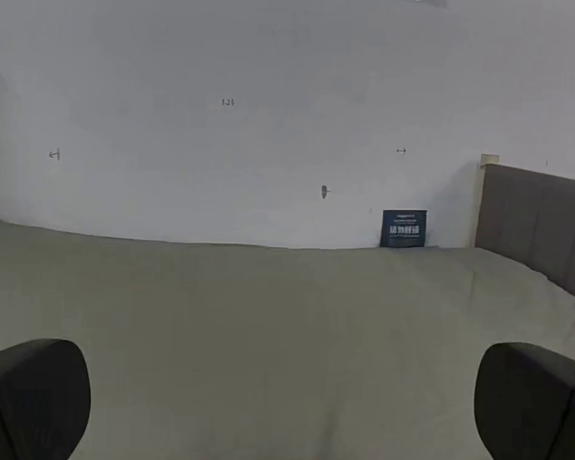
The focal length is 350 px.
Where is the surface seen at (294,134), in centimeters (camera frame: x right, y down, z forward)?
(2.2, -31.0, 110.3)

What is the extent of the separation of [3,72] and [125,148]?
2.071 feet

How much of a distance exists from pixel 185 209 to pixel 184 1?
70.5cm

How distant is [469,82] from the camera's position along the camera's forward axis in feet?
3.606

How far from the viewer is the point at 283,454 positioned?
1.247 ft

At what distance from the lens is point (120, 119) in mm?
1038

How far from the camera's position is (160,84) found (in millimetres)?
1018

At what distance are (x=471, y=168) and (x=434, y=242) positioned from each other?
317mm

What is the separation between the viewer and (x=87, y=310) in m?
0.624

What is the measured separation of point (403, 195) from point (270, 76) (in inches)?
24.47

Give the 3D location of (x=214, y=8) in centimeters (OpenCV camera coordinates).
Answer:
(-24.5, -71.4, 96.1)

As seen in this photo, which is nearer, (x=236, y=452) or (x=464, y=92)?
(x=236, y=452)

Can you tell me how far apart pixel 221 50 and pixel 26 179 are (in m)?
0.874

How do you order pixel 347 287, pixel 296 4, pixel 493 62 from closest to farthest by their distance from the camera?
1. pixel 347 287
2. pixel 296 4
3. pixel 493 62

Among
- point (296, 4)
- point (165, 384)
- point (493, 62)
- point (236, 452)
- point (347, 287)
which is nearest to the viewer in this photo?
point (236, 452)

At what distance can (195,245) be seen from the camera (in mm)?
1083

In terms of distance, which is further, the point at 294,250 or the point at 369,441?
the point at 294,250

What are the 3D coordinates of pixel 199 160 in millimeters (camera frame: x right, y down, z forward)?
(-290, -224, 1099)

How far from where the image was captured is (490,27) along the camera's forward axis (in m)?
1.042

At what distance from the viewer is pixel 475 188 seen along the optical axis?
119.6cm

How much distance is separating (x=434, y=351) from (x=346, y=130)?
77.4cm

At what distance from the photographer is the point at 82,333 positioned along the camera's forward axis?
0.552 metres

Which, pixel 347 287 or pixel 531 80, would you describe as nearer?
pixel 347 287
